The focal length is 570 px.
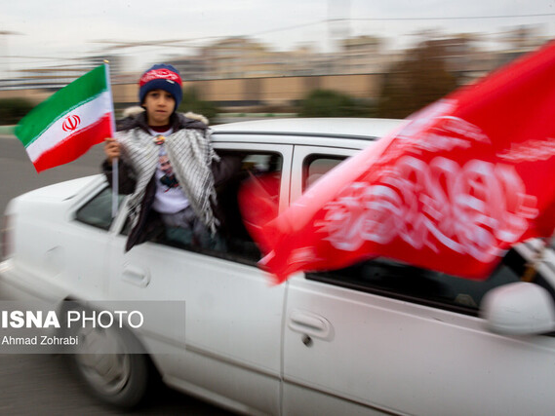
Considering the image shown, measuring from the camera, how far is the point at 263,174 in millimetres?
2811

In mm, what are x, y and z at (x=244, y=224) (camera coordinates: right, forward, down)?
(-162, 2807, 81)

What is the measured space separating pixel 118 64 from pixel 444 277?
19843mm

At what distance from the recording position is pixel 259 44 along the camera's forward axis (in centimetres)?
2050

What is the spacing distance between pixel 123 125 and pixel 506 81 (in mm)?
1885

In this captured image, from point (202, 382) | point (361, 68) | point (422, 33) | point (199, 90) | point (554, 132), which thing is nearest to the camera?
point (554, 132)

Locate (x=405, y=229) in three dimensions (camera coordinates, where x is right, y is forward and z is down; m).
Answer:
(0.39, 1.77, 0.07)

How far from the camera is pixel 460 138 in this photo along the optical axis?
5.55 ft

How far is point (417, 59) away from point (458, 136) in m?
8.54

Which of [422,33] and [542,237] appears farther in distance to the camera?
[422,33]

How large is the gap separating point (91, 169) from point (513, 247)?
411 inches

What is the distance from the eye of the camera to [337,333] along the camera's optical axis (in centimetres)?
220

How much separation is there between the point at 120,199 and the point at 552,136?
213 centimetres

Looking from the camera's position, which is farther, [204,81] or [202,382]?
[204,81]

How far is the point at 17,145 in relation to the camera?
16923 mm

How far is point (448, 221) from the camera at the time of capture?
1.71 m

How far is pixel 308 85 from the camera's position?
18777 millimetres

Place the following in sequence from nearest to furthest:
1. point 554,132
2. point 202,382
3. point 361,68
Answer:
point 554,132 → point 202,382 → point 361,68

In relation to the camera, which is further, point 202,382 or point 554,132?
point 202,382

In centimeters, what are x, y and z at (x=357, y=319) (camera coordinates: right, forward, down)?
(30, 217, 42)

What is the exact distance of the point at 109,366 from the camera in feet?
10.0

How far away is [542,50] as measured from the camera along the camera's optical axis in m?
1.70

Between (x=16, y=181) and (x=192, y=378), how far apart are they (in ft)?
29.8
